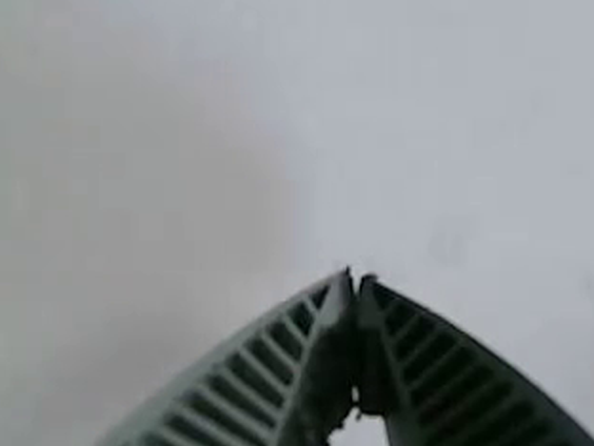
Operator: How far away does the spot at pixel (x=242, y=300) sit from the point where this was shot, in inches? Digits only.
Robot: 6.5
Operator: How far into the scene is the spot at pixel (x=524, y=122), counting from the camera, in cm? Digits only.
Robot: 16.5
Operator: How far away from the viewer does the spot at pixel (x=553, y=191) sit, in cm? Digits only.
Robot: 16.4
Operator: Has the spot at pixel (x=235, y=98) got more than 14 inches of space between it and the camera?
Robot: no
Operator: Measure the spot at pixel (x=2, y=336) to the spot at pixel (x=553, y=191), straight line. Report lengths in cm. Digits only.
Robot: 10.6
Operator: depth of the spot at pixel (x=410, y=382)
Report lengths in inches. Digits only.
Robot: 4.2
